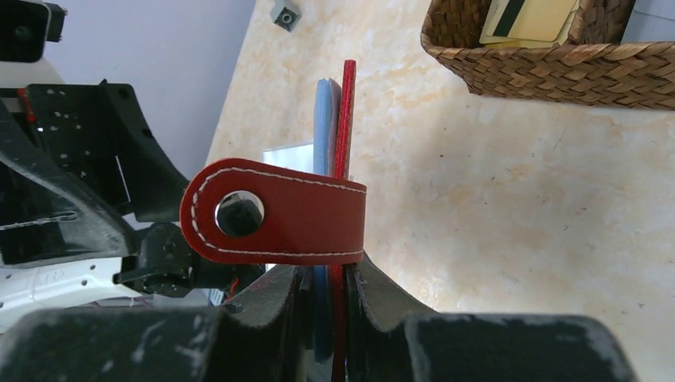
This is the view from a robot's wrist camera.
(1) Distance from camera to the point at (619,215): does it exceed 12 centimetres? Answer yes or no.
Solution: yes
(2) I need to know which is nearer the camera, the point at (407,99) or the point at (287,111).
Solution: point at (407,99)
(3) The point at (401,46) nearer to the lens than the point at (567,293)? Answer yes or no.
Solution: no
(4) Answer this for the image: the point at (618,85) closer to the camera than the point at (403,165)? Answer yes or no.
Solution: yes
